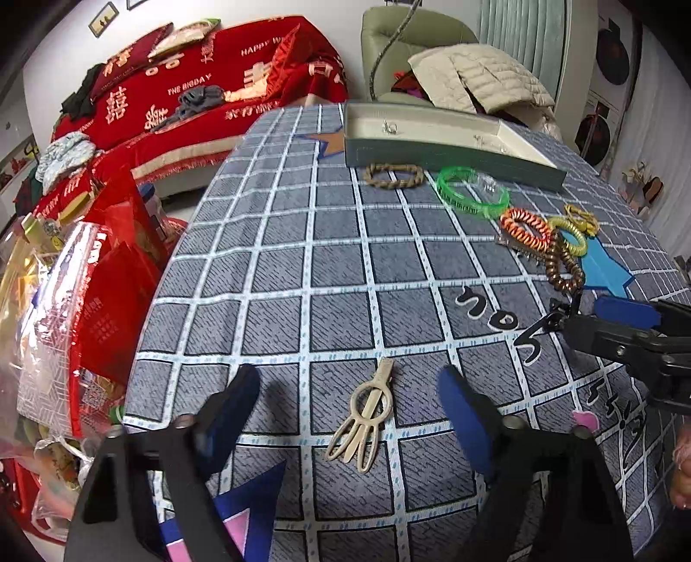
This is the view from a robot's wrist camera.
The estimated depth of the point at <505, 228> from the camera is 7.7in.
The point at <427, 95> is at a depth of 28.6in.
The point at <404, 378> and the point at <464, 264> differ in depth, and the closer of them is the point at <404, 378>.
